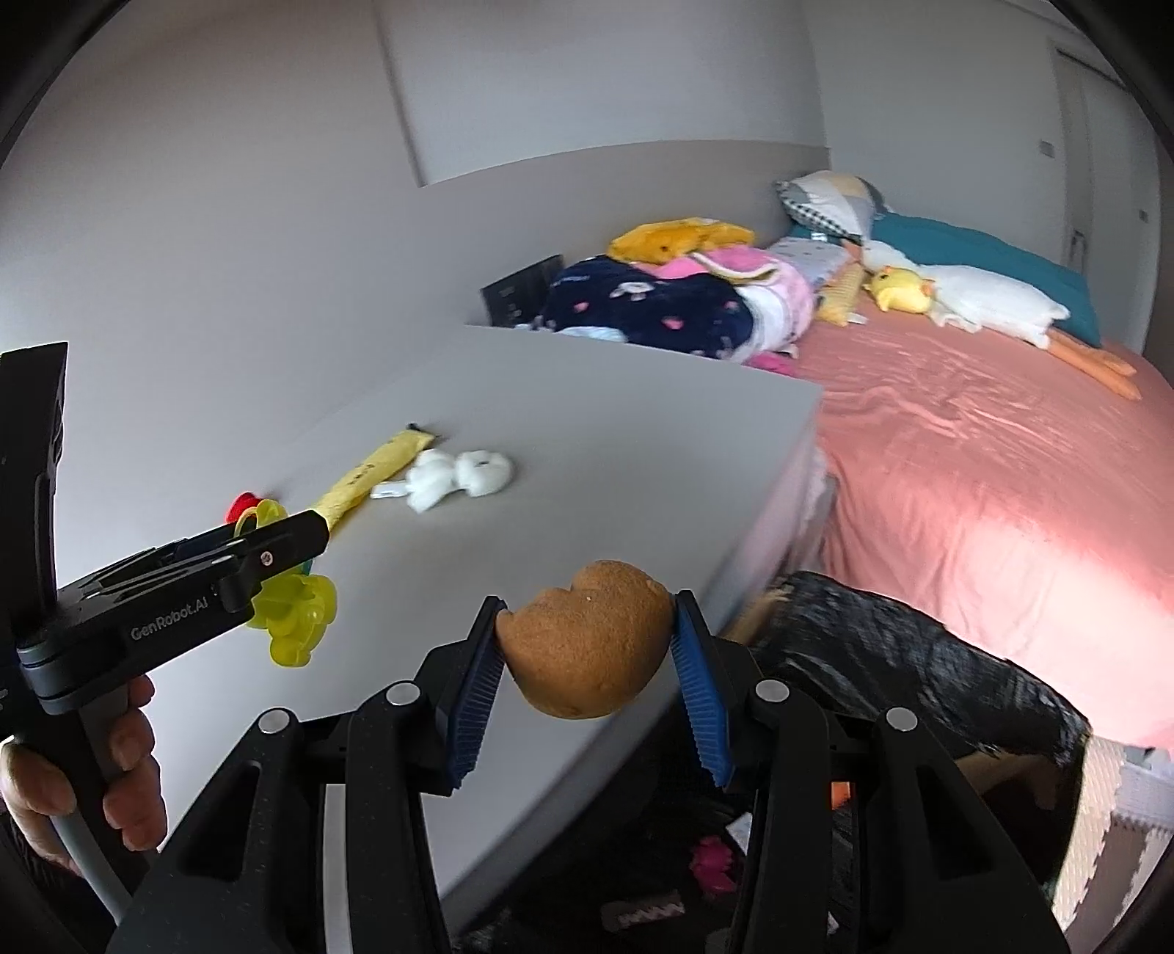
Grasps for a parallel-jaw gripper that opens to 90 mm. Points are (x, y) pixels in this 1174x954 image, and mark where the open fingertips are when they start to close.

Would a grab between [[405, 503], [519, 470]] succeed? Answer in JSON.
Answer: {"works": true}

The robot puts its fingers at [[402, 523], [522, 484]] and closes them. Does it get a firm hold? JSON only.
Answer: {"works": false, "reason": "slips"}

